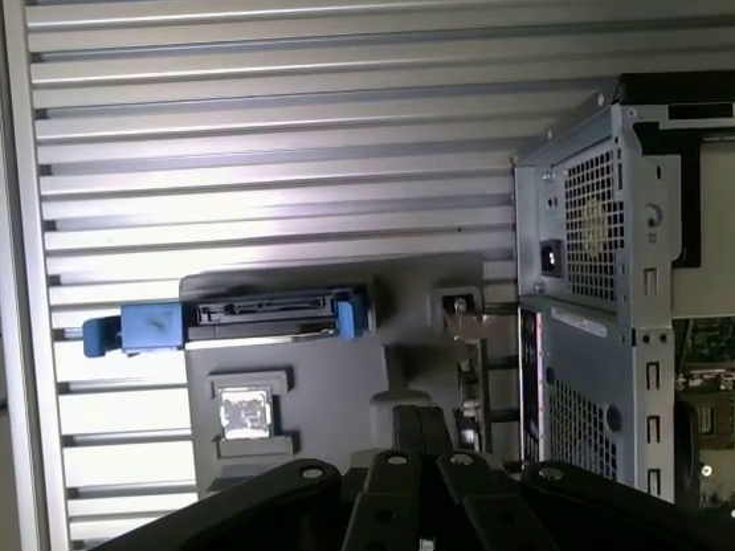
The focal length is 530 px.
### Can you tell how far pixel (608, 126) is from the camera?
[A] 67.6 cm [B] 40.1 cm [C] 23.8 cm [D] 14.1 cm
C

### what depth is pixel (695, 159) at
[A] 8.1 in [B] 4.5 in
A

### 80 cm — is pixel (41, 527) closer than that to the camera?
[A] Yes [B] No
A

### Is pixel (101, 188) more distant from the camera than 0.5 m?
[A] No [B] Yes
A

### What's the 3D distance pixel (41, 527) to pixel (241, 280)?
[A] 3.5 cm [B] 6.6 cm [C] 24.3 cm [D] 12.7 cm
C

